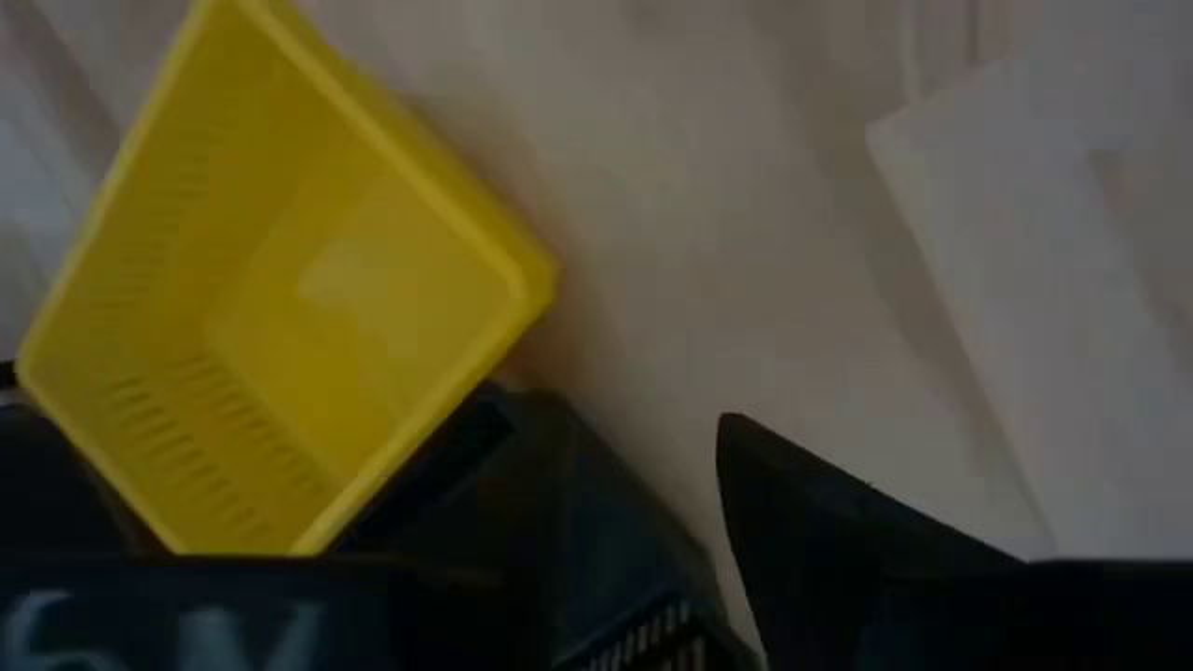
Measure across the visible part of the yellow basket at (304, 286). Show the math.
Physical span ≈ 12.4 cm
Edge pixels: (114, 167), (414, 447)
Span in pixels = √((414 − 114)² + (447 − 167)²) = 410 px
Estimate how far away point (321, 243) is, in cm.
23.2
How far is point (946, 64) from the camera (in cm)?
16.5
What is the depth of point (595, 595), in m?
0.226
